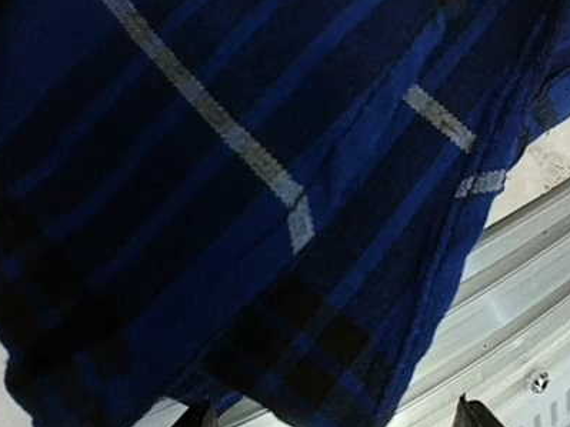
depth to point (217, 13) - 7.0 cm
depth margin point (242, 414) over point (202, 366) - 7.1 cm
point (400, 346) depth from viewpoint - 7.6 cm
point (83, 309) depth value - 7.2 cm
